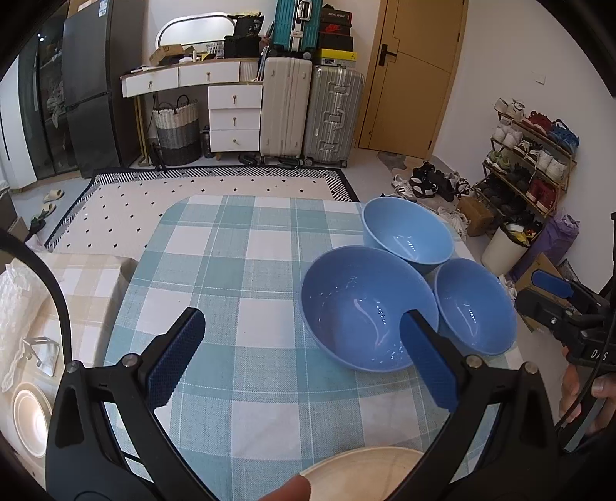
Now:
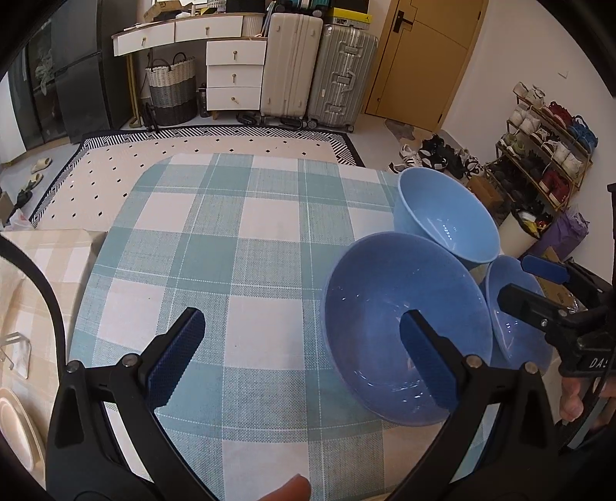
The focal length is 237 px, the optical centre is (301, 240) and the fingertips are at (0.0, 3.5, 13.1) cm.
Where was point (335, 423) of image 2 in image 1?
[320, 389]
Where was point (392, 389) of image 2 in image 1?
[364, 360]
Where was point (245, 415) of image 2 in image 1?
[250, 381]
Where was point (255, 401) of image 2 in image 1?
[258, 370]
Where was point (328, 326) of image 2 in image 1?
[309, 316]
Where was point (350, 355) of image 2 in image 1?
[329, 336]
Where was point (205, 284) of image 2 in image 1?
[221, 290]
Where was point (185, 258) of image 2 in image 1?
[206, 273]
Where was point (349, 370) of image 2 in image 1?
[328, 348]
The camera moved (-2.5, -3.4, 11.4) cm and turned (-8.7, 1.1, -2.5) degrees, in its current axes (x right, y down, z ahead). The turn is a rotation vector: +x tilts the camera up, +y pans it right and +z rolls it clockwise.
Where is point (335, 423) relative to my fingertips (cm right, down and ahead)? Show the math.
Same point in image 1: (320, 389)
Lens distortion: too large to triangulate
Estimated depth ≈ 19.7 cm
Right of the camera ≈ 3.7 cm
Down from the camera ≈ 19.6 cm
Offset = (right, down, depth) - fingertips = (3.7, 19.6, 19.7) - (0.0, 3.5, 13.1) = (3.7, 16.1, 6.6) cm
Between the fingers? no
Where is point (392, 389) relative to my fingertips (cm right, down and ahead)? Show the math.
Same point in image 1: (364, 360)
Lens distortion: too large to triangulate
Estimated depth ≈ 21.9 cm
Right of the camera ≈ 10.4 cm
Down from the camera ≈ 17.1 cm
Offset = (right, down, depth) - fingertips = (10.4, 17.1, 21.9) - (0.0, 3.5, 13.1) = (10.4, 13.6, 8.8) cm
Between the fingers? no
